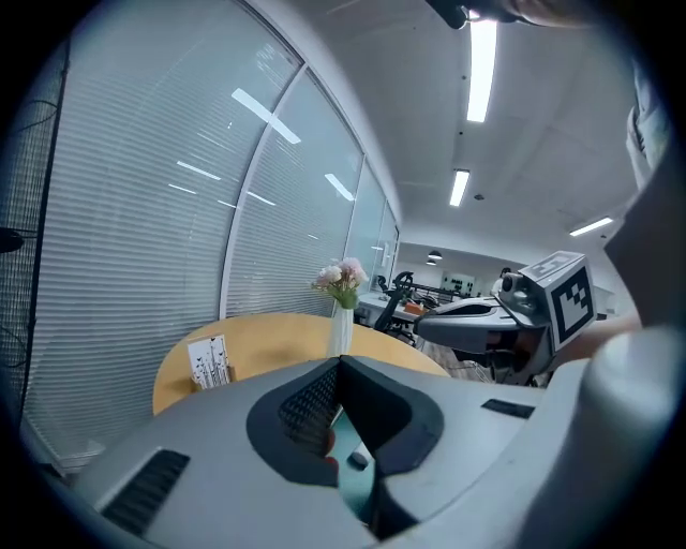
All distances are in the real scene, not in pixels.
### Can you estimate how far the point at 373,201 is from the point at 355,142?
The distance is about 0.85m.

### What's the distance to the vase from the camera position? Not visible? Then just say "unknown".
Roughly 0.47m from the viewpoint.

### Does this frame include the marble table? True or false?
False.

